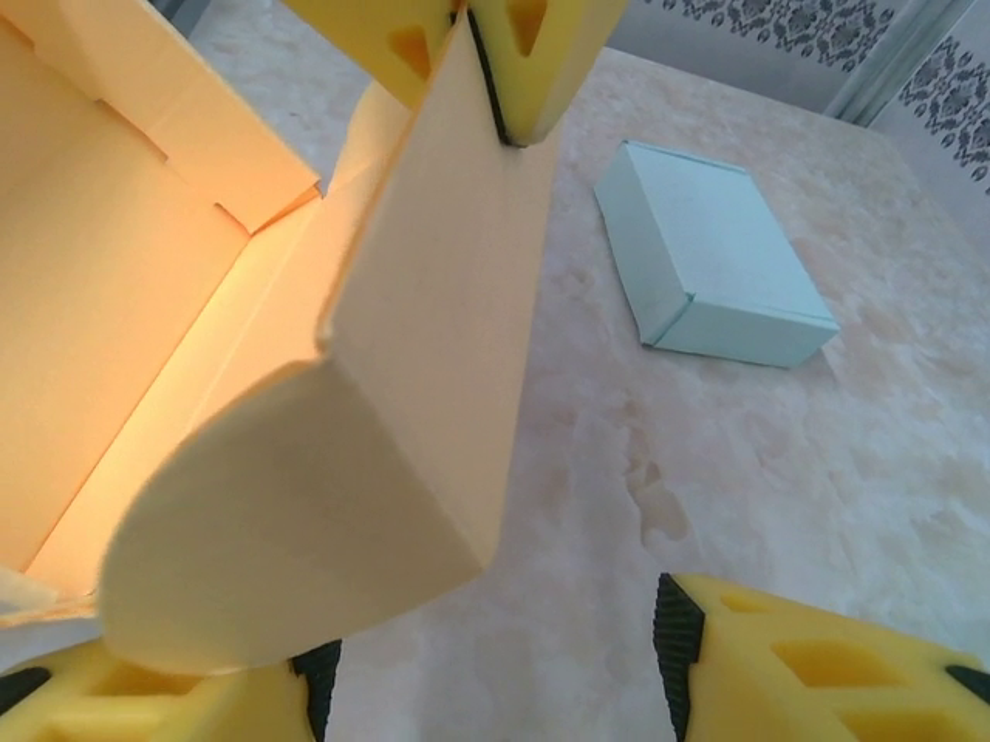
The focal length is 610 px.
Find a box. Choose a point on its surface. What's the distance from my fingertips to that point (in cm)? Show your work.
Where the fingertips would meet: pixel (499, 607), depth ≈ 9.3 cm
Box: pixel (716, 285), depth ≈ 33.0 cm
Ahead = object depth - fingertip depth = 33.0 - 9.3 = 23.7 cm
Right of the fingertips ≈ 12.0 cm
Down from the fingertips ≈ -8.6 cm
Total distance = sqrt(ahead^2 + right^2 + down^2) = sqrt(23.7^2 + 12.0^2 + (-8.6)^2) = 27.9 cm
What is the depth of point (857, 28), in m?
0.67
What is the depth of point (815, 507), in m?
0.31
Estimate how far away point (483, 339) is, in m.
0.07
